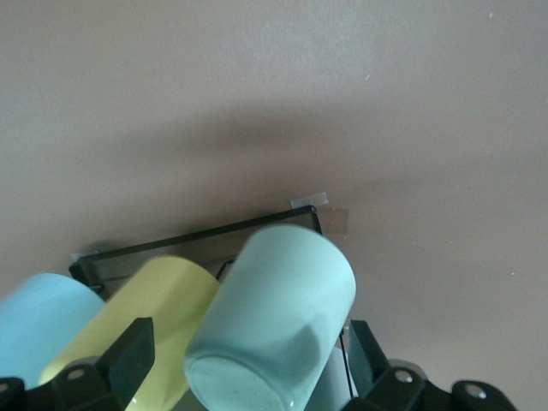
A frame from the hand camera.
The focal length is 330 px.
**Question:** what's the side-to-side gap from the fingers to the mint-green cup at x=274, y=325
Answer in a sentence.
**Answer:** Compared with the fingertips, the mint-green cup at x=274, y=325 sits off to the side by 1.0 centimeters to the right.

